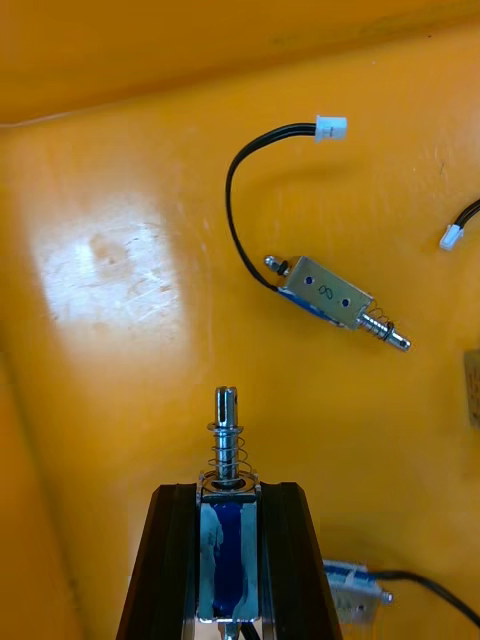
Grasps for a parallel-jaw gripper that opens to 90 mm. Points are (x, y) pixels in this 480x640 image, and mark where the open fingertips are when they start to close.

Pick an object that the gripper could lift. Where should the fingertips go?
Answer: [[305, 346], [356, 257]]

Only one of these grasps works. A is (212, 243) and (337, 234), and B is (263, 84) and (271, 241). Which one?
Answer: B

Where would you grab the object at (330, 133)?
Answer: [[259, 118], [280, 207]]

